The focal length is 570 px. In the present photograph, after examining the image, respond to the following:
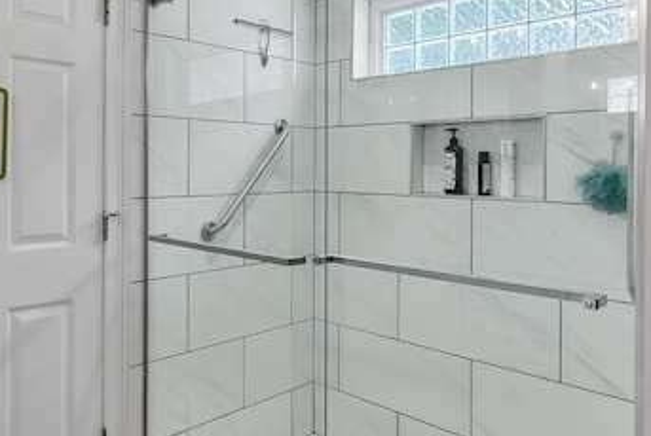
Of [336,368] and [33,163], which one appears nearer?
[33,163]

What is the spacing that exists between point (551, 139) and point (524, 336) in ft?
2.11

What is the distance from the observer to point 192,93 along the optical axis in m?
1.90

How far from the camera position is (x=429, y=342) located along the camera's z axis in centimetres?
227

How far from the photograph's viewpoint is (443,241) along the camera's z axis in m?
2.21

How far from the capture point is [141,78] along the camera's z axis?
1.87 m

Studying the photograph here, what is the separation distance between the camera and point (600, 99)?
187cm

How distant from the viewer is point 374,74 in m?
2.34

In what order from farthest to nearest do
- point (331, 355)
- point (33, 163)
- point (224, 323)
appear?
1. point (331, 355)
2. point (224, 323)
3. point (33, 163)

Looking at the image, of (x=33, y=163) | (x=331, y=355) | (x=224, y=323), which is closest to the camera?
(x=33, y=163)

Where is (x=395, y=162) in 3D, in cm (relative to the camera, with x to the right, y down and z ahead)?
(25, -22, 229)

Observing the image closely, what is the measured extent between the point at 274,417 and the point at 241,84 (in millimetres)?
1057

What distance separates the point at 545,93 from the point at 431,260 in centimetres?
69

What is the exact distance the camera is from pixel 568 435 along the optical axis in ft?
6.61

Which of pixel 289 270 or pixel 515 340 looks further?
pixel 515 340

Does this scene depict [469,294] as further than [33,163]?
Yes

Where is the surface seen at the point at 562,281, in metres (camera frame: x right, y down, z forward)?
(0.71, 0.19, 1.99)

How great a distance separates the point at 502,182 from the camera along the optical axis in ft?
6.90

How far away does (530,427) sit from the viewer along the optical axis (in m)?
2.09

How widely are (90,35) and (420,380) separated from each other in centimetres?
171

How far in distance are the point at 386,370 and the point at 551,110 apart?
1117mm

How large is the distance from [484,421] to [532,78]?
1.17 meters

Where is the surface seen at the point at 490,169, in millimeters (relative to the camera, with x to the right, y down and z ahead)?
(550, -174, 2129)
